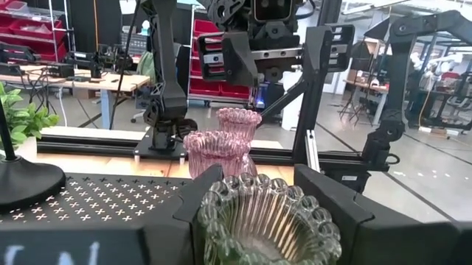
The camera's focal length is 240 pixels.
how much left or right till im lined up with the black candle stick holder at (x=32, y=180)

The side-to-side move that centers the gripper on the black candle stick holder at (x=32, y=180) is 18.7cm to the left.

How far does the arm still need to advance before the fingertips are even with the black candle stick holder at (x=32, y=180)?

In the gripper's forward direction, the gap from the tips to the black candle stick holder at (x=32, y=180) measures 8.0cm.

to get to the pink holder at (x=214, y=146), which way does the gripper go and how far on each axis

Expressed in the hand's own frame, the displacement to the pink holder at (x=214, y=146) is 2.3cm to the left, 0.3cm up and 2.7cm forward.

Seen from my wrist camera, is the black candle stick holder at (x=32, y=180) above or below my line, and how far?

In tool coordinates, the vertical delta from the gripper's pointing axis to the black candle stick holder at (x=32, y=180) is 5.1cm down.

